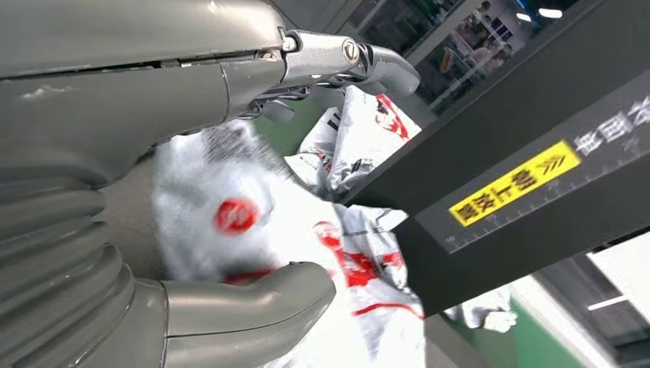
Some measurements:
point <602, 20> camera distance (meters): 0.179
